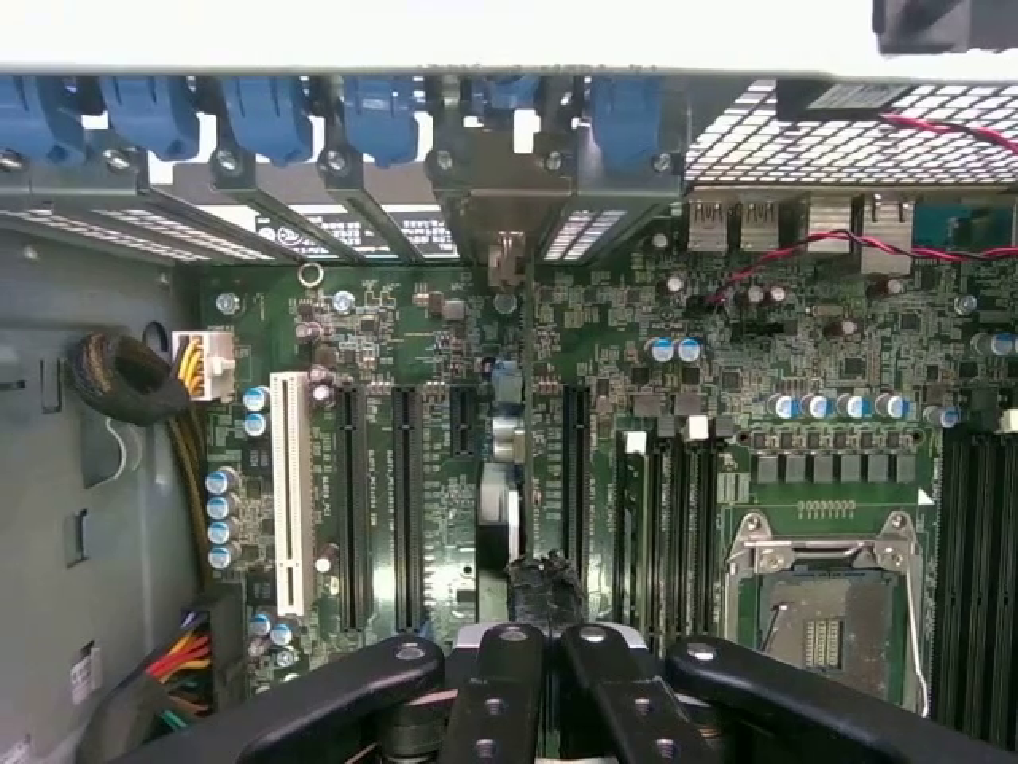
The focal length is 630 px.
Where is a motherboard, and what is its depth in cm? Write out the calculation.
Pixel: (702, 441)
Edge pixels: (209, 448), (942, 469)
Size in pixels = √((942 − 209)² + (469 − 448)²) = 733 px
True size ≈ 27.4 cm
Distance from the camera = focal length × true size ÷ size in pixels = 630 × 27.4 ÷ 733 = 23.5 cm
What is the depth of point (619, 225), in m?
0.149
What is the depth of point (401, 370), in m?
0.229
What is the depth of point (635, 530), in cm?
22.7
